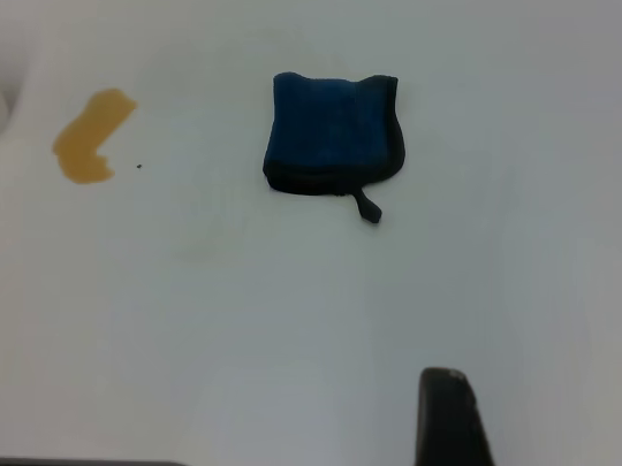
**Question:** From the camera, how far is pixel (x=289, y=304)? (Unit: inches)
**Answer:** 20.4 in

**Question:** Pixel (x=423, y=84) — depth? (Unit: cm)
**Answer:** 63.2 cm

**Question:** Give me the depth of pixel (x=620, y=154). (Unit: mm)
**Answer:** 579 mm

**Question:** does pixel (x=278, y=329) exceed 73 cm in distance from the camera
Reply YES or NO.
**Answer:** NO

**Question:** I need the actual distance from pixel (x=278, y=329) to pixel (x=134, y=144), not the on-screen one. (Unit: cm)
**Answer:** 22.0 cm

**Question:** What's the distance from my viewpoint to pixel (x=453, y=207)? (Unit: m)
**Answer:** 0.558 m

